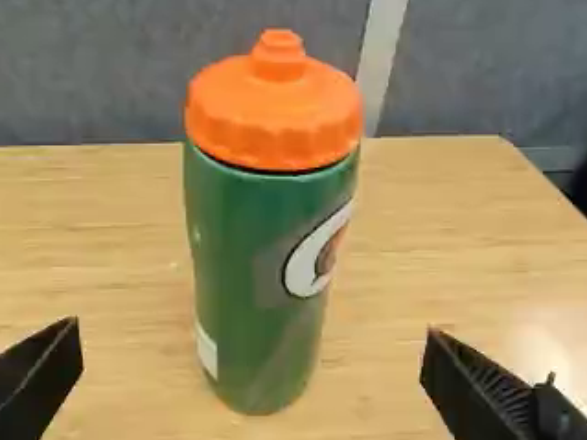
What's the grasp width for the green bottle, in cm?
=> 7.1 centimeters
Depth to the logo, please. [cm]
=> 19.2 centimeters
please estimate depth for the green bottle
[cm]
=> 17.8 centimeters
